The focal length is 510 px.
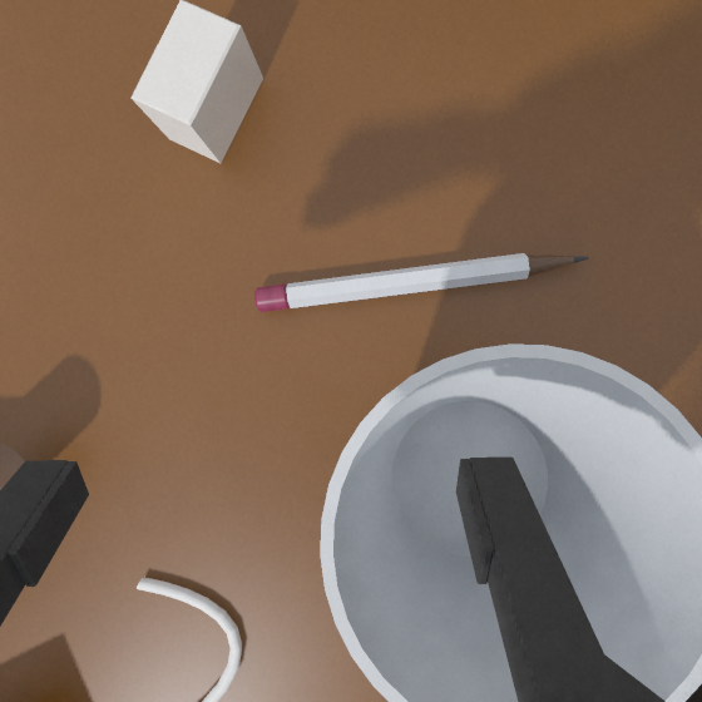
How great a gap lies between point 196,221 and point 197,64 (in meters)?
0.057

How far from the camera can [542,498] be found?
0.188 m

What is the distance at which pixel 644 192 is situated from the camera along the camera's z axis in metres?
0.195

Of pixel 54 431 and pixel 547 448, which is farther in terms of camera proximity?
pixel 54 431

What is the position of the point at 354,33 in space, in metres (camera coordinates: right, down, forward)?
(0.001, -0.129, 0.207)

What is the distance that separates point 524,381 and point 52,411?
184mm

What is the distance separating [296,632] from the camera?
7.75 inches

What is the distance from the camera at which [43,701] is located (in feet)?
0.666

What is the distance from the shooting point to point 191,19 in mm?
177

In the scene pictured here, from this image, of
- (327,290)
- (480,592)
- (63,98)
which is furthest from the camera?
(63,98)

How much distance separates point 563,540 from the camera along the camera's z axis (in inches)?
6.64

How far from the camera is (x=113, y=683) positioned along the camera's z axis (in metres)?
0.201

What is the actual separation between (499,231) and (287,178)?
8.7cm

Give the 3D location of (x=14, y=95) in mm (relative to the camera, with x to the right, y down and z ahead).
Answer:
(-143, -108, 217)

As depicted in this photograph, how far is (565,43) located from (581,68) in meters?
0.012

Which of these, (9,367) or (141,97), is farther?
(9,367)

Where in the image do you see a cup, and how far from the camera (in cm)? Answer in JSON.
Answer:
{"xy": [583, 487], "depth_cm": 16.5}

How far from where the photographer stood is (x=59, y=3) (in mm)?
217

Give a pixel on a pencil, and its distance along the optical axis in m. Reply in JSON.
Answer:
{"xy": [408, 281], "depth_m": 0.191}

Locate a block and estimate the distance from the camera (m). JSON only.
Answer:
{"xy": [199, 80], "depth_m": 0.176}
